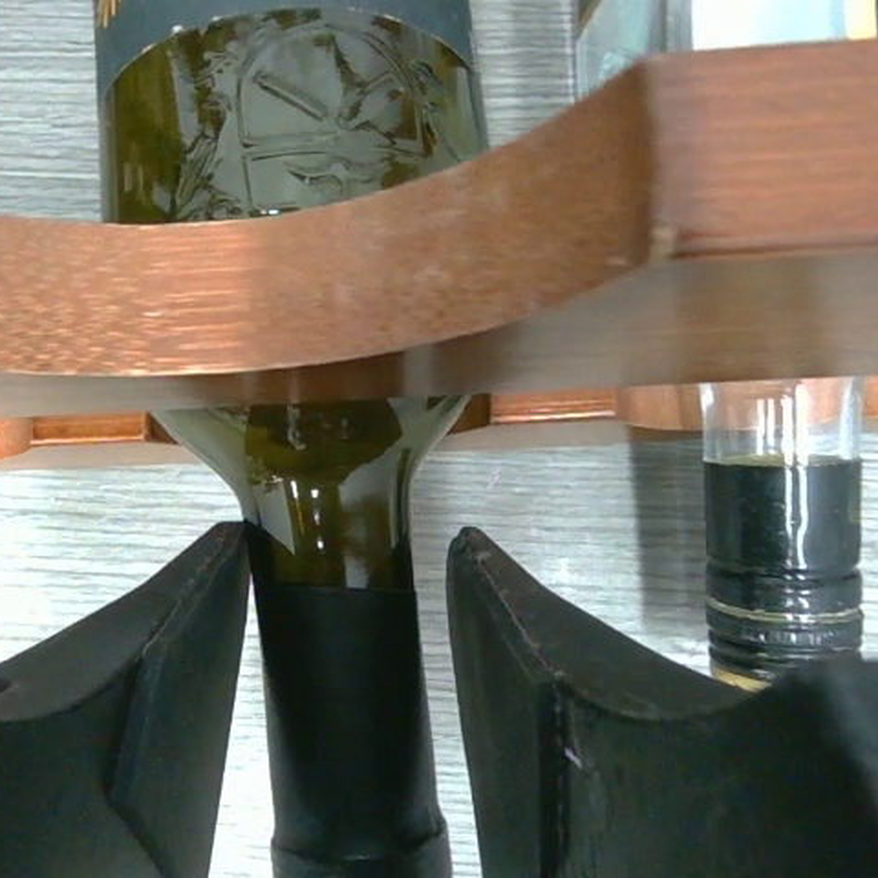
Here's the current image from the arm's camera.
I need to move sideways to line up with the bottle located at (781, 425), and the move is 8.5cm right.
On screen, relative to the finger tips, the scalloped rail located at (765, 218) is higher.
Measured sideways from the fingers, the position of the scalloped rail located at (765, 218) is 2.9cm right.
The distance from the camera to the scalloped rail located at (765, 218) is 5.1cm.
